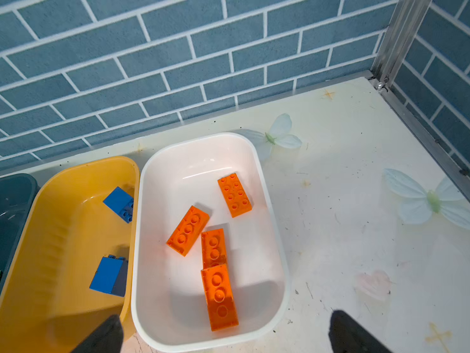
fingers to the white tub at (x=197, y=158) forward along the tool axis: 27.3 centimetres
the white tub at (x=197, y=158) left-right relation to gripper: Left
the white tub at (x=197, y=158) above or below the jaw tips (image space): Above
